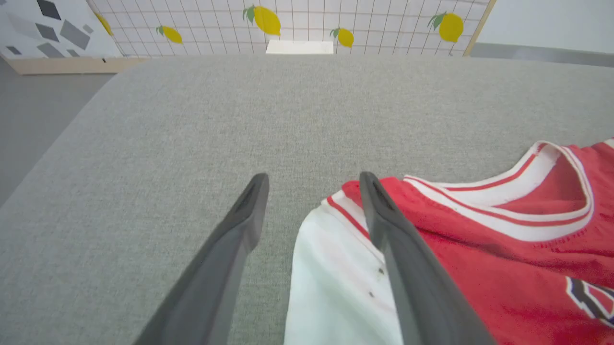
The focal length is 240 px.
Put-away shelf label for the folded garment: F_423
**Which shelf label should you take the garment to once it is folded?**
The folded garment should go to the shelf labelled F_423.

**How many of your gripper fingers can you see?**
Two fingers

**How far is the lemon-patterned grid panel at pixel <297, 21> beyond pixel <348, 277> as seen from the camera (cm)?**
59.3

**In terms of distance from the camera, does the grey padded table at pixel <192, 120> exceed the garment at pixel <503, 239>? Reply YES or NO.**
YES

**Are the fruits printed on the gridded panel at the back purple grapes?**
No, the fruits printed on the panel are yellow and look like lemons.

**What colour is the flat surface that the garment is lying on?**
The surface under the garment is grey.

